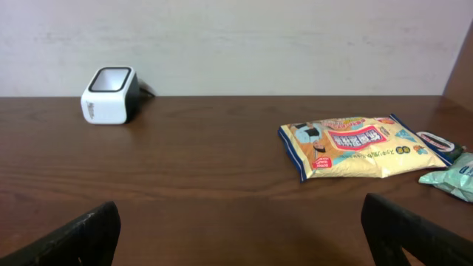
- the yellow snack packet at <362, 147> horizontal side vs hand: right
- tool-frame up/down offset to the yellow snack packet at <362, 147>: 0.101 m down
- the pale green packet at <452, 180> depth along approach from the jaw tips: 0.192 m
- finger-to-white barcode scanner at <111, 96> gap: 0.443 m
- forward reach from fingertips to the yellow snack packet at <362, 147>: 0.251 m
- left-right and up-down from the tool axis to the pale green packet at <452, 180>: 0.290 m to the right, then 0.120 m down
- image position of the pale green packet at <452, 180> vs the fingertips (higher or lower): higher
